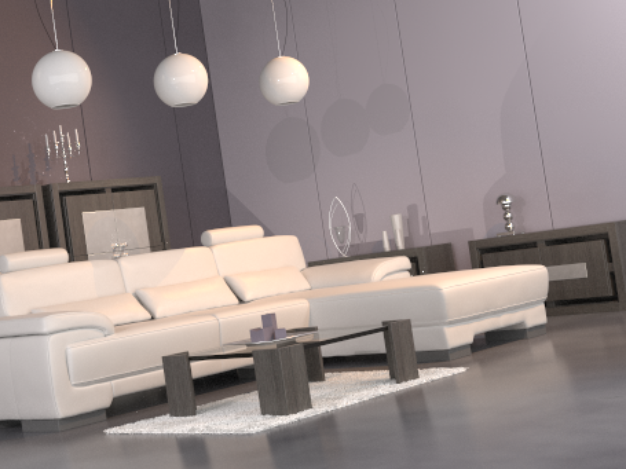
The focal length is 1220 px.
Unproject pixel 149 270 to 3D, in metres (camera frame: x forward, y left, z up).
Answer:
(6.81, 0.92, -0.20)

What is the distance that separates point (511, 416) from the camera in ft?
14.0

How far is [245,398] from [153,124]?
465 cm

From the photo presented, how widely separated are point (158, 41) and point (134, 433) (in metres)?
5.58

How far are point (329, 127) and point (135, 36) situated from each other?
1.76 meters

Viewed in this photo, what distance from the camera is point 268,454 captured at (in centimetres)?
410

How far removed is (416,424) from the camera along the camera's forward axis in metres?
4.35

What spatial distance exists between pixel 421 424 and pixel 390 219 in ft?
16.8

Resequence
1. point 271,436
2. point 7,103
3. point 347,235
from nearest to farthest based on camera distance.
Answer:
point 271,436, point 7,103, point 347,235

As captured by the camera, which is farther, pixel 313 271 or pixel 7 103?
pixel 7 103

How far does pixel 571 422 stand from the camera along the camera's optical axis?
13.0ft

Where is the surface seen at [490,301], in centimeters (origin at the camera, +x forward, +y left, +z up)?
(652, -92, -35)

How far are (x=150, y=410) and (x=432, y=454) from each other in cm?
238

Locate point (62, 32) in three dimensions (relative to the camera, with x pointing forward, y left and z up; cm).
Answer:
(927, 194, 157)

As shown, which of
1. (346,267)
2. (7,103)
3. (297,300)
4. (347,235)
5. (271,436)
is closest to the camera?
(271,436)

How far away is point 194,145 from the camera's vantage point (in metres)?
10.2

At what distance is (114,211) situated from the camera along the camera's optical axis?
352 inches

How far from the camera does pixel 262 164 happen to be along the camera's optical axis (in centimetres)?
1017

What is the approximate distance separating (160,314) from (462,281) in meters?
1.63

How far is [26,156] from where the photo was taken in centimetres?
888

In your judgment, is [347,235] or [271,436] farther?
[347,235]

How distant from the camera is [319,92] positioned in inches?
382

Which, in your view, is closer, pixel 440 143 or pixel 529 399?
pixel 529 399
